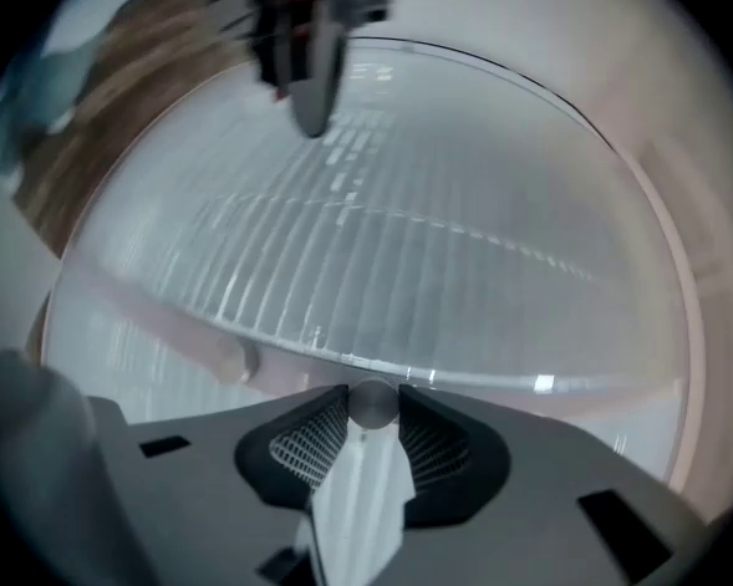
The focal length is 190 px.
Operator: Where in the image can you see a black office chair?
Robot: No black office chair in this image
